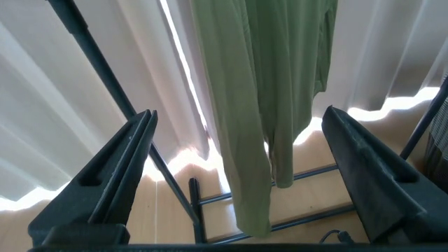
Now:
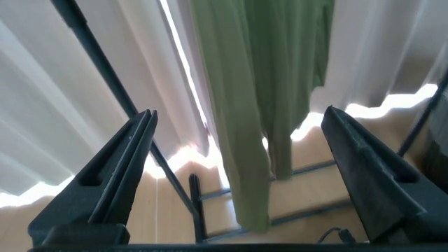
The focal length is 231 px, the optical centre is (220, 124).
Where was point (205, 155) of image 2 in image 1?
[205, 158]
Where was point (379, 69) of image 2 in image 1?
[380, 73]
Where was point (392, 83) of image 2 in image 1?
[391, 86]
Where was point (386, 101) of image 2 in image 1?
[385, 104]
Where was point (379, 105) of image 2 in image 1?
[379, 108]
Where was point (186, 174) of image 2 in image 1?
[186, 178]
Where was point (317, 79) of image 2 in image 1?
[319, 85]
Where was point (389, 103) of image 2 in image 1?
[389, 106]
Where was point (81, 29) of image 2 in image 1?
[82, 35]
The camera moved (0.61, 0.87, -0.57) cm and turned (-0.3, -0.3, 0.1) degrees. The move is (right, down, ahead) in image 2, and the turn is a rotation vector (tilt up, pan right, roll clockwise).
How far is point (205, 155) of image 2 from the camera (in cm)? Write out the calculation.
Same point in image 1: (205, 158)
Lens distortion: small
Corrected for the turn = (205, 158) rotated by (0.3, 0.3, -0.1) degrees = (206, 157)
Parallax in y = 157 - 155 = 2 px, too small to triangulate
Depth ≈ 98.9 cm
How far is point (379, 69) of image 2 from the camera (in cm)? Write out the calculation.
Same point in image 1: (380, 73)
Lens distortion: small
Corrected for the turn = (380, 73) rotated by (0.3, 0.3, -0.1) degrees = (382, 71)
Parallax in x = 382 - 379 = 3 px, too small to triangulate
Depth ≈ 85.0 cm
